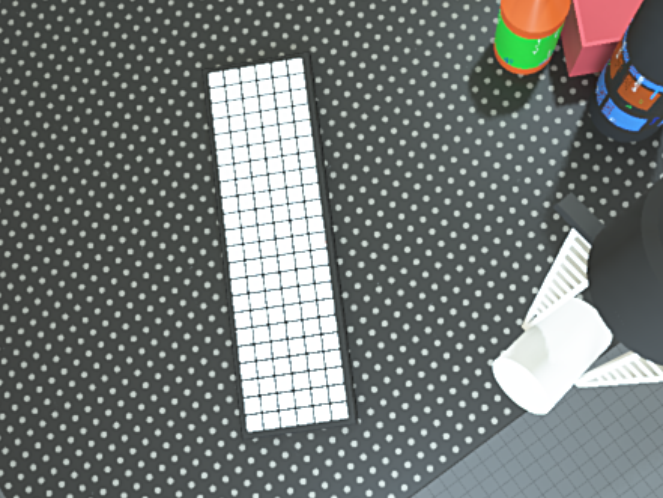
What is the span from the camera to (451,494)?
139.5cm

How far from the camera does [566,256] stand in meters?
0.350

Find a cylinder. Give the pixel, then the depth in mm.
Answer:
(552, 355), 396 mm

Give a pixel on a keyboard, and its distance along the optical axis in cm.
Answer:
[278,249], 73.7 cm

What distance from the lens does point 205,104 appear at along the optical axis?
31.40 inches

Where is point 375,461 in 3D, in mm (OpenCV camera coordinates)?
(49, 234, 700)

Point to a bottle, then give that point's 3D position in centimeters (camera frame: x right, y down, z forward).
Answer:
(531,18), at (19.9, -22.8, 62.8)

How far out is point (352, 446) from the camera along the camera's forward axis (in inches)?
27.83

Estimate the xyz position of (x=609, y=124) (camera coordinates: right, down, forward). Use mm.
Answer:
(304, -136, 677)

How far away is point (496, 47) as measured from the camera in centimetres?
72.3

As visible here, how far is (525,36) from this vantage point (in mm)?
649

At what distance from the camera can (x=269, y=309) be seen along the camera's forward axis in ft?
2.391

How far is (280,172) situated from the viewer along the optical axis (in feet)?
2.473
